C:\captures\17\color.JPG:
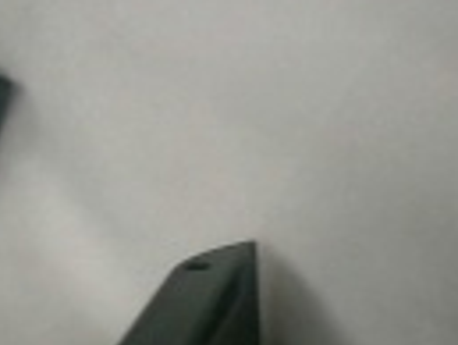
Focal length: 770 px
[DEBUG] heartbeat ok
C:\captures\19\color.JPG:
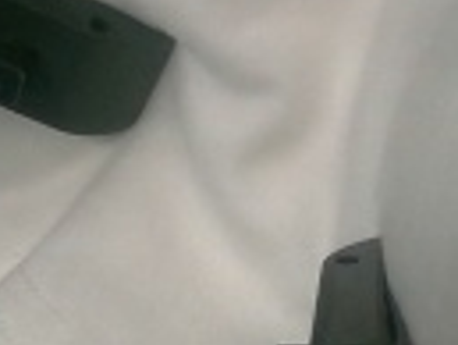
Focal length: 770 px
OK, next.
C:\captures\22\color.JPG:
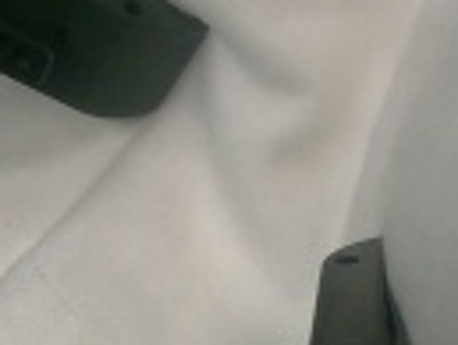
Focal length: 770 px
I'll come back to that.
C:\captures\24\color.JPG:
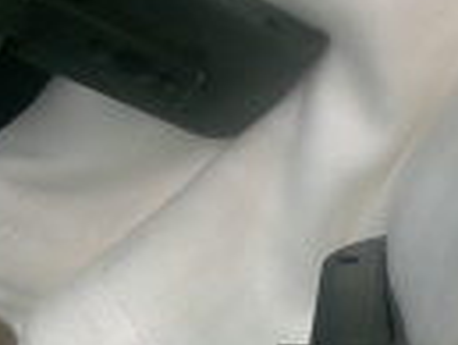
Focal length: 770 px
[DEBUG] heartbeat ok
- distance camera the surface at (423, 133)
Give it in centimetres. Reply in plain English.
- The surface at (423, 133) appears at a camera distance of 9.2 centimeters.
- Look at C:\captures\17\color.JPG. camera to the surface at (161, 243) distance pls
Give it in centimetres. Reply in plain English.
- The distance between the lens and the surface at (161, 243) is 9.1 centimeters.
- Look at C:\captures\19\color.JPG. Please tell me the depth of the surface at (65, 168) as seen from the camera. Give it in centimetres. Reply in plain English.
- From the lens, the surface at (65, 168) is about 11.7 centimeters away.
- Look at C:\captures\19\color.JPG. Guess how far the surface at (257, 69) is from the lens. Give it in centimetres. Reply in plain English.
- Measured from the camera, the surface at (257, 69) is 10.2 centimeters away.
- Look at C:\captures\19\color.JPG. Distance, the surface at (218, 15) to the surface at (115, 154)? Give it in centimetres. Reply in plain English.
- As the crow flies, the surface at (218, 15) to the surface at (115, 154) is 2.6 centimeters.
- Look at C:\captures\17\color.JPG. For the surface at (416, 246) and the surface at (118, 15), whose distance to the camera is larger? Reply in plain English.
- Comparing the surface at (416, 246) with the surface at (118, 15), the object at greater depth is the surface at (118, 15).
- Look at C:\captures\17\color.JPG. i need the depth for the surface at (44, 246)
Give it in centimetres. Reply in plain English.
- The surface at (44, 246) lies at roughly 10.1 centimeters from the camera.
